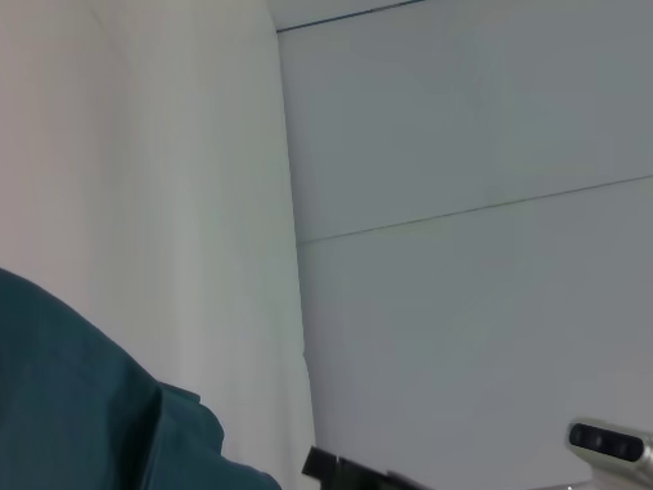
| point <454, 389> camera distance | 38.9 inches |
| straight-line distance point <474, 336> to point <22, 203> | 29.5 inches |
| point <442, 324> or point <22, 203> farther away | point <442, 324> |
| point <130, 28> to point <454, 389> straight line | 24.6 inches |
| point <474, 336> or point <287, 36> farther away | point <287, 36> |
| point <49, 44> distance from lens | 16.2 inches |
